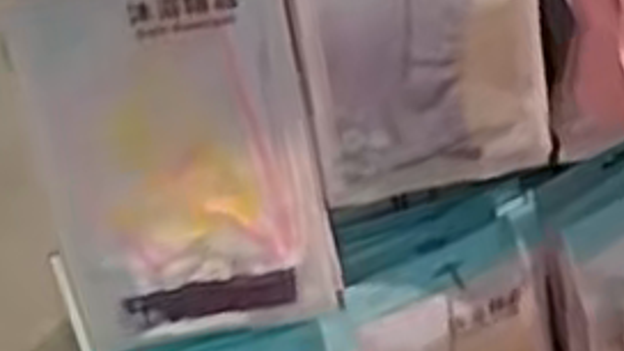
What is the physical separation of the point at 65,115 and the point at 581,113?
30.4 centimetres

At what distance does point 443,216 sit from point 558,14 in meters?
0.185

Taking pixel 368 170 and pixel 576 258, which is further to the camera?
pixel 576 258

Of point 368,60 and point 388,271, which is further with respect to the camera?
point 388,271

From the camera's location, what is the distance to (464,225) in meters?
0.981

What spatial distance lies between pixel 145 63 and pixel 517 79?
21.5 cm

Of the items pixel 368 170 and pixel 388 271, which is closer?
pixel 368 170

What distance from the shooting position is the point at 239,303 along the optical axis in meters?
0.889

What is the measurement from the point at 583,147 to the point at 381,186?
126 millimetres

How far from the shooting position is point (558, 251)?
3.220ft

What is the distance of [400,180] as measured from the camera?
2.905 feet

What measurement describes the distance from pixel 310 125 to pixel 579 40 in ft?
0.545

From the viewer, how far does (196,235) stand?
0.854 metres

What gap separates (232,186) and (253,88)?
0.201ft

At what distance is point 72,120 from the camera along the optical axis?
2.652 feet

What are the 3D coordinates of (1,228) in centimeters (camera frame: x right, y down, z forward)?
(-44.0, 7.4, 213.7)

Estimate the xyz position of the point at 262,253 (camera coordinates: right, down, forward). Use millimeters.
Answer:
(-28, 45, 860)

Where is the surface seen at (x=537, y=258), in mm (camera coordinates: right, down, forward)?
(149, 55, 978)

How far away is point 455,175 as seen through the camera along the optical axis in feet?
2.901

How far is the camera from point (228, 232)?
33.67 inches

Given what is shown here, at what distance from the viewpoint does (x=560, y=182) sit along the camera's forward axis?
0.983m
